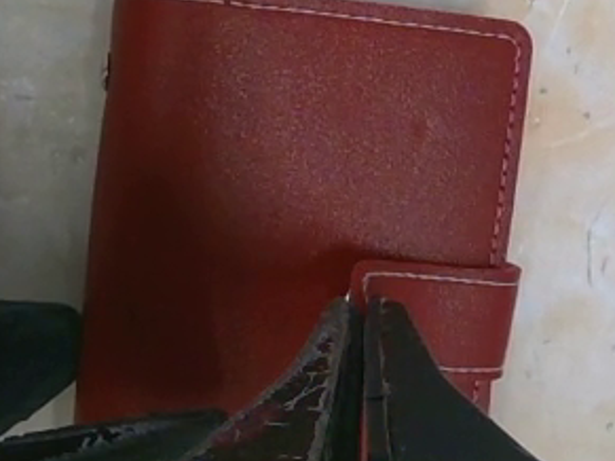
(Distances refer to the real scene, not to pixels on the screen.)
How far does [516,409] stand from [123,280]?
0.09 m

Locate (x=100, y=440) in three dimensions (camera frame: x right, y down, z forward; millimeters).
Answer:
(-27, 28, 126)

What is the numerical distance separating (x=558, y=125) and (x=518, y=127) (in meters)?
0.03

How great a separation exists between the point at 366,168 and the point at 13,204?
0.209ft

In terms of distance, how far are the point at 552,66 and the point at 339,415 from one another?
0.351 feet

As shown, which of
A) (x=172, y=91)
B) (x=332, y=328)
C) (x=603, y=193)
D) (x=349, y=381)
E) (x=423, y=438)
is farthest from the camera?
(x=603, y=193)

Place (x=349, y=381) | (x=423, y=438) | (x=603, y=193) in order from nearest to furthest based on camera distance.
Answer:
(x=423, y=438) → (x=349, y=381) → (x=603, y=193)

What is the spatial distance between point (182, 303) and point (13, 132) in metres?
0.04

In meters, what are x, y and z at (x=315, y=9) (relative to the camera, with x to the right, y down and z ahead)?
(0.002, -0.037, 0.154)

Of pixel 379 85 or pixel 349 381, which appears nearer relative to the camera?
pixel 349 381

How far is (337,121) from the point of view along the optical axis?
15.7 centimetres

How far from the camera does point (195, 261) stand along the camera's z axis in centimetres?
16.1

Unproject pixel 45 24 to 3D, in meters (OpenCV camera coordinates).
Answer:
(-0.046, -0.036, 0.164)

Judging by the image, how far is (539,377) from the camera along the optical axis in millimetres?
193

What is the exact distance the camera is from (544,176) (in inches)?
7.24

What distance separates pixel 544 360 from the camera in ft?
0.63

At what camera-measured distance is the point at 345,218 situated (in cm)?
16.0

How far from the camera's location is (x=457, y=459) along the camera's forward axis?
0.273ft

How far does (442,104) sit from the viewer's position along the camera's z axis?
0.519 ft

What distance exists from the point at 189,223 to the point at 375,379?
62mm

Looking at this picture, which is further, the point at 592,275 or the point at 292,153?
the point at 592,275

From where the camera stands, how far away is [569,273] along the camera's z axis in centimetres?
18.9

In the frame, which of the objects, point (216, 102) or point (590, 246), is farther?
point (590, 246)
